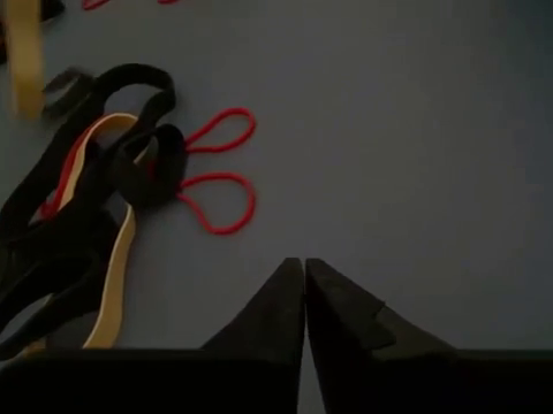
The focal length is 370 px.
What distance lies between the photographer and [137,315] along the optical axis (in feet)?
0.579

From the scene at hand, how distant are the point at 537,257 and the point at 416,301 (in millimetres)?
47

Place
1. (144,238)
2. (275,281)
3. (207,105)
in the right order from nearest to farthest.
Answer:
1. (275,281)
2. (144,238)
3. (207,105)

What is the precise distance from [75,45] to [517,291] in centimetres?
38.8

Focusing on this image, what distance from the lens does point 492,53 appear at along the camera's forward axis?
19.7 centimetres

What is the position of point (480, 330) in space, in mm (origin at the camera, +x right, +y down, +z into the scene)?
(73, 44, 133)

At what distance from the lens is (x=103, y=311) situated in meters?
0.168

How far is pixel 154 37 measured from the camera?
1.011 feet

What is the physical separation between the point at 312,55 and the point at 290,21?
46 millimetres

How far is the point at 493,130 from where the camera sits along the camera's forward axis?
0.173 meters

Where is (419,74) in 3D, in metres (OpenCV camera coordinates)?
(0.078, -0.072, 0.204)

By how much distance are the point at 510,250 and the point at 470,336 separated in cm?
3.8

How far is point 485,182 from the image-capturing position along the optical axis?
16.1 centimetres

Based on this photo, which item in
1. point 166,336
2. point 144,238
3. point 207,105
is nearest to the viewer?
point 166,336

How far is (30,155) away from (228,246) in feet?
0.626

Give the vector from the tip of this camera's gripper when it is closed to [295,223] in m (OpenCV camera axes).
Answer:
(0.000, -0.011, 0.069)

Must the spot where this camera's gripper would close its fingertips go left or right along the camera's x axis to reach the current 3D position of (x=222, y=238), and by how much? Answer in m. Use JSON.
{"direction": "left", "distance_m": 0.036}

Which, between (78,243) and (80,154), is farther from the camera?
(80,154)

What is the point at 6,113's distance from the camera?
31.7 centimetres

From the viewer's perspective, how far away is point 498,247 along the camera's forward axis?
146mm

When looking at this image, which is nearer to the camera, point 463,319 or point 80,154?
point 463,319

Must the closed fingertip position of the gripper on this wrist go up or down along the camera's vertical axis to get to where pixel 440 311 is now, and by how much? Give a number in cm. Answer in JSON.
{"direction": "down", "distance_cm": 2.0}

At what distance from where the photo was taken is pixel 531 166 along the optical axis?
15.9 centimetres

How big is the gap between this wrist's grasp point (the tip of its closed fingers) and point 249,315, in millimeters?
42

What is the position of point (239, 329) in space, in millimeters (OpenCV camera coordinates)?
(-6, 21, 64)

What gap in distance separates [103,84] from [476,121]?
23.0 centimetres

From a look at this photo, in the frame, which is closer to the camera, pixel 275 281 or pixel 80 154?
pixel 275 281
